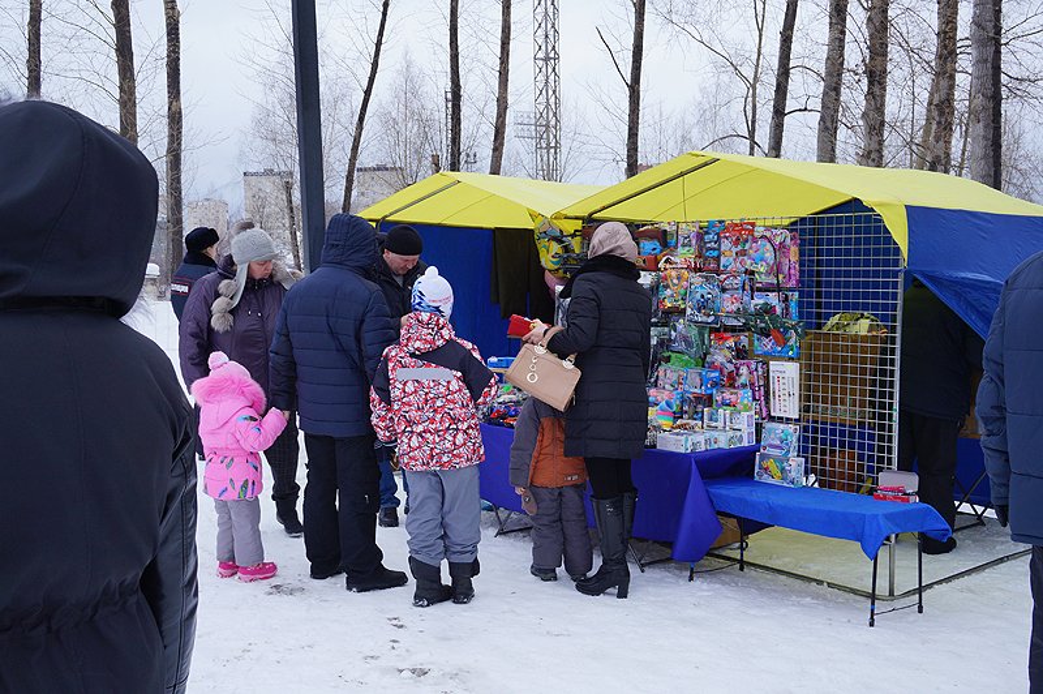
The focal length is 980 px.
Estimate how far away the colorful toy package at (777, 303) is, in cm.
554.7
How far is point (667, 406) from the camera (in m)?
5.674
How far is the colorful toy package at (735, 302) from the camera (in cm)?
558.6
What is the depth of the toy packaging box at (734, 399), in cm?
552.3
